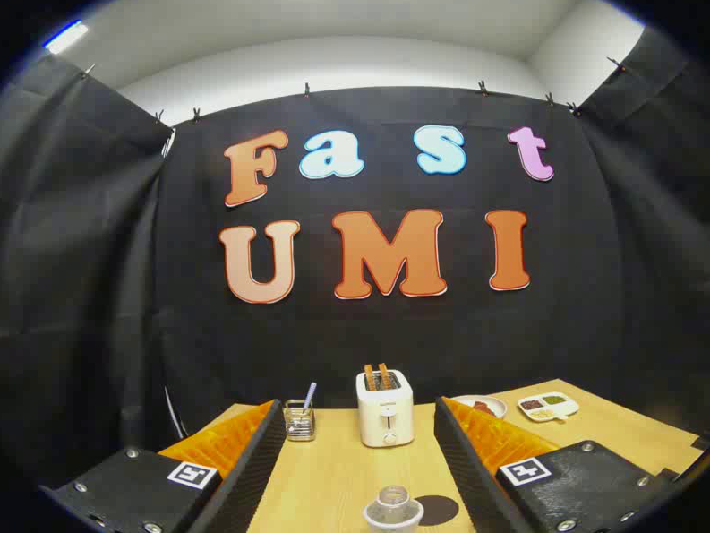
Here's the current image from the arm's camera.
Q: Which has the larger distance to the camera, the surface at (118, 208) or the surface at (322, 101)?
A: surface at (322, 101)
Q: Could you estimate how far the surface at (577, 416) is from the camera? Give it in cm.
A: 49.0
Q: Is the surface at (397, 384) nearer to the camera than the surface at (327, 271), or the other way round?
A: surface at (397, 384)
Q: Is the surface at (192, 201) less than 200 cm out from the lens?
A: yes
